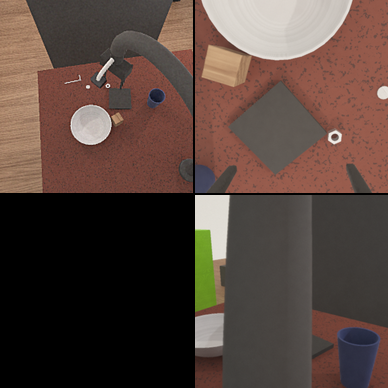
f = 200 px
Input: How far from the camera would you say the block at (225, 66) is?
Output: 23.7 cm
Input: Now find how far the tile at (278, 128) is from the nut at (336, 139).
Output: 9.1 cm
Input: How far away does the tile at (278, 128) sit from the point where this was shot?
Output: 29.3 cm
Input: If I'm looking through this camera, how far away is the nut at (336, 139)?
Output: 29.6 cm
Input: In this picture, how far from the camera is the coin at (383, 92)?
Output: 28.3 cm
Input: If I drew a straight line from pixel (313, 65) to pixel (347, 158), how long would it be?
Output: 15.7 cm
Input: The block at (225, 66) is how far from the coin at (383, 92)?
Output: 22.2 cm
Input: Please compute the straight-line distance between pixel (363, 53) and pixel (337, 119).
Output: 10.5 cm
